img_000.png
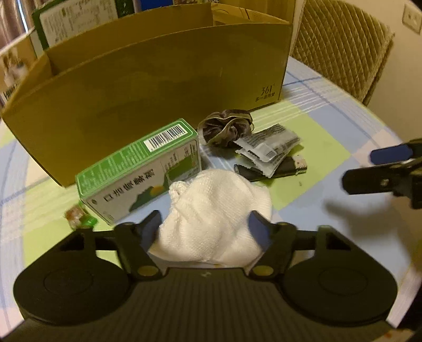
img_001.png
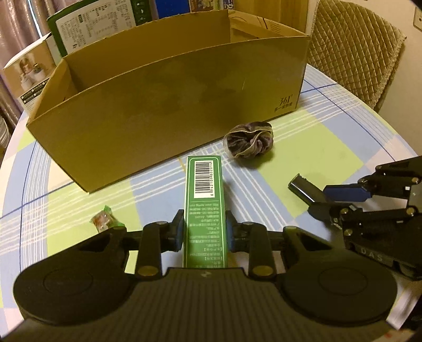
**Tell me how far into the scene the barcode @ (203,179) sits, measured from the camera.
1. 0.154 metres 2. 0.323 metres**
1

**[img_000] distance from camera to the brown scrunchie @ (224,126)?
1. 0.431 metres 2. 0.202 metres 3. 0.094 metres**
2

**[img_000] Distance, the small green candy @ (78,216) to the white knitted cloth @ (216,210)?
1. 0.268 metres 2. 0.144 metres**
2

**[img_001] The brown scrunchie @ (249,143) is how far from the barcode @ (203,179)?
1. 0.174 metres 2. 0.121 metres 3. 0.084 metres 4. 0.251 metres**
3

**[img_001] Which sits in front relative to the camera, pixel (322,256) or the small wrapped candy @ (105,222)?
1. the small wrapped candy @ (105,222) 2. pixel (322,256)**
2

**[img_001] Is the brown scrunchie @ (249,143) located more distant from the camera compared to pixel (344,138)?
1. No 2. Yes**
1

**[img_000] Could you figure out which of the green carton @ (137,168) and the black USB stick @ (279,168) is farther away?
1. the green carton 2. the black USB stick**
2

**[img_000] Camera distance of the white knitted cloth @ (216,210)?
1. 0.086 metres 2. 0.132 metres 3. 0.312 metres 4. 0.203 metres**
2

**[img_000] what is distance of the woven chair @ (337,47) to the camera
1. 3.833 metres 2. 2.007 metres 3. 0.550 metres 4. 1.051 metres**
3

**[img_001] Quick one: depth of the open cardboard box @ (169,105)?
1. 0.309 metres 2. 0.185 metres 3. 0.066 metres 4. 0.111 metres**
2

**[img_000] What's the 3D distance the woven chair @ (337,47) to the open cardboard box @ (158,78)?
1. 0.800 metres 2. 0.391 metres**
1

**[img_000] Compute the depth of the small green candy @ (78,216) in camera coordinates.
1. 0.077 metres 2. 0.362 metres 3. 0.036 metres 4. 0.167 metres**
4

